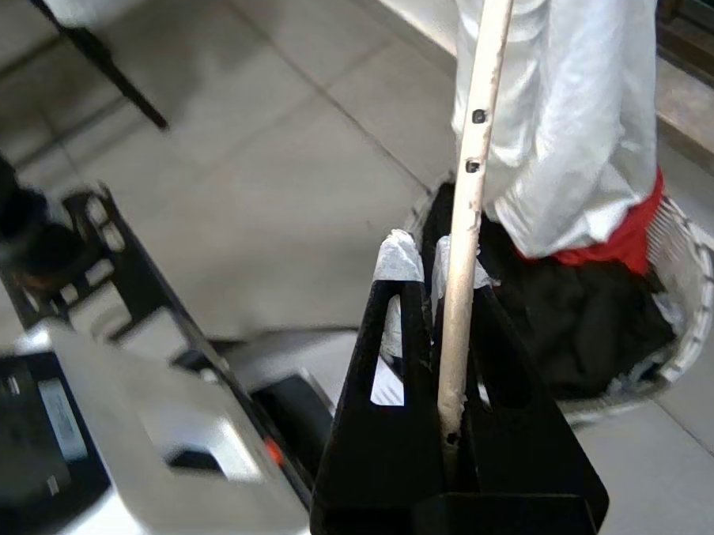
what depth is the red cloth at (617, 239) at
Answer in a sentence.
In camera coordinates, the red cloth at (617, 239) has a depth of 60.5 cm.
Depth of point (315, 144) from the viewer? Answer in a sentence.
Relative to the camera, point (315, 144) sits at a depth of 123.1 cm.
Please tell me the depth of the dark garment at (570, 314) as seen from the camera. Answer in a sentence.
Measured from the camera, the dark garment at (570, 314) is 60.0 cm away.
